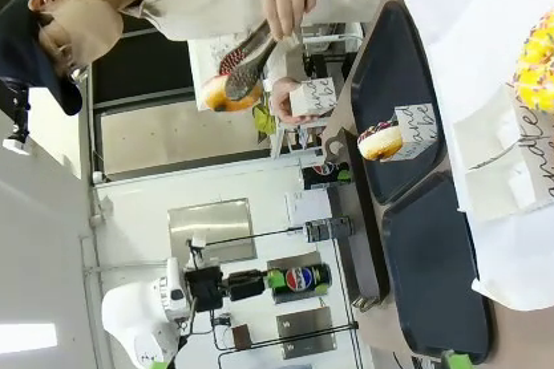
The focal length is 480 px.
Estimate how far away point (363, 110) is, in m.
0.93
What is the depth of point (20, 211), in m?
2.44
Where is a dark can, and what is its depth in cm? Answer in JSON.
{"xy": [328, 174], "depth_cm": 106.2}
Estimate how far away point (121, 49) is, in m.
3.80
